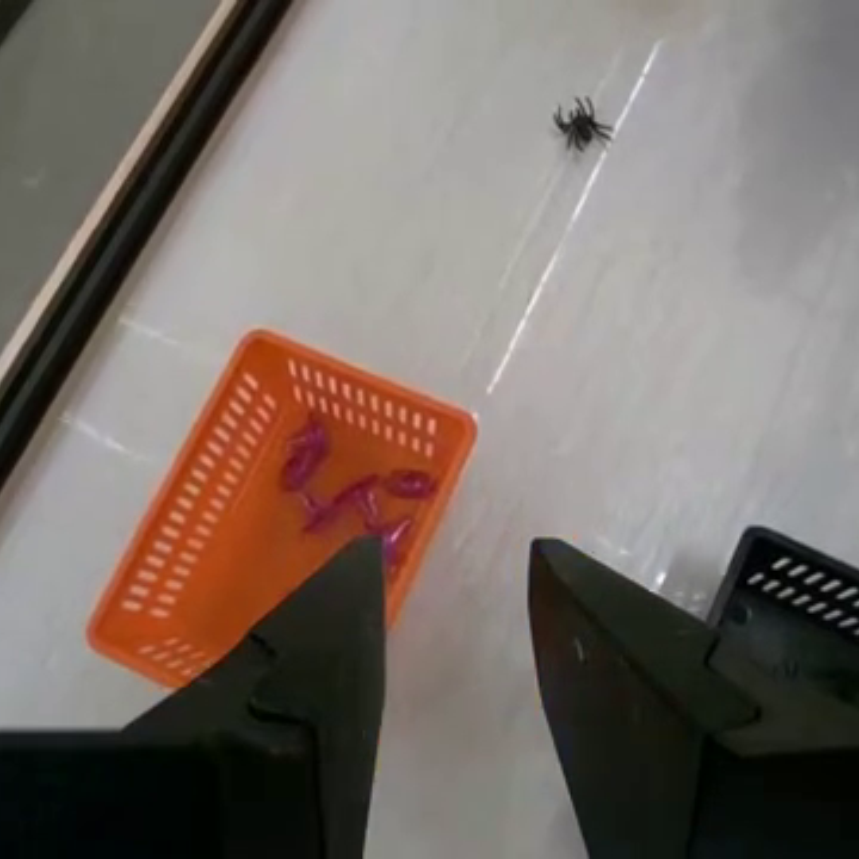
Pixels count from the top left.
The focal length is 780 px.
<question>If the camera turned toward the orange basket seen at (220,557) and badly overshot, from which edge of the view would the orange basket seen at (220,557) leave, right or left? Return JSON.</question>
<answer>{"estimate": "right"}</answer>
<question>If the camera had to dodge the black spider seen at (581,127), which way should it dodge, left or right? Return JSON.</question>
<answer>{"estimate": "left"}</answer>
